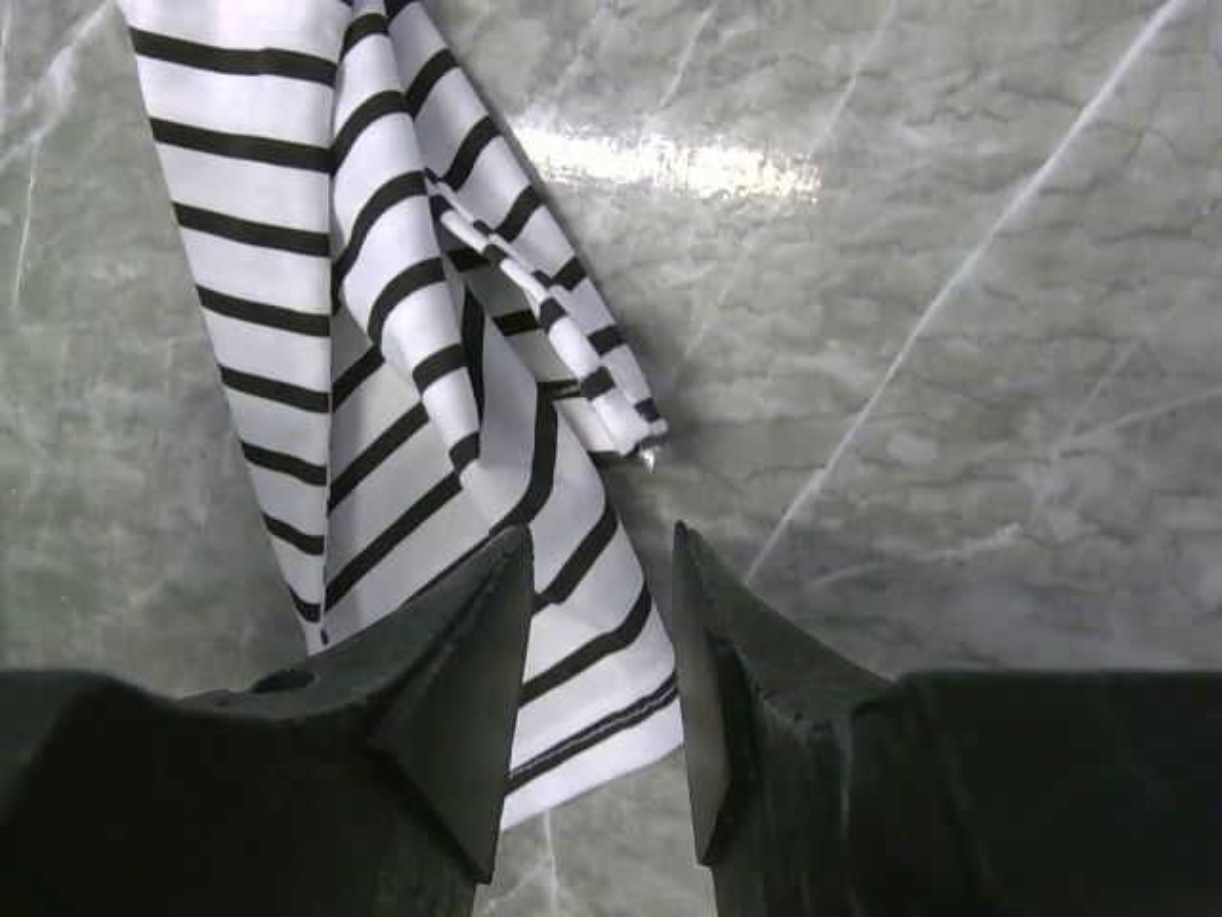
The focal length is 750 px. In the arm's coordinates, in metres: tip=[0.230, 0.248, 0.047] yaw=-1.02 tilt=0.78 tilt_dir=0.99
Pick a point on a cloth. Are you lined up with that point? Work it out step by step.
Cloth: at (430, 373)
Where the gripper would land if it went straight down: (664, 505)
Error right in the picture ≈ -0.040 m
Error up in the picture ≈ 0.033 m
Picture right, in the arm's axes = (cos(yaw), sin(yaw)) = (cos(-1.02), sin(-1.02)) = (0.523, -0.852)
Picture up, in the arm's axes = (-sin(yaw), cos(yaw)) = (0.852, 0.523)
Move = error right * picture right + error up * picture up = -0.040 * (0.523, -0.852) + 0.033 * (0.852, 0.523) = (0.007, 0.051) m
Target = tip + move = (0.230, 0.248) + (0.007, 0.051) = (0.237, 0.299) m
Length of the move = sqrt(0.007^2 + 0.051^2) = 0.051 m
Lined up (within 0.02 m)? 0.051 >= 0.02, so no
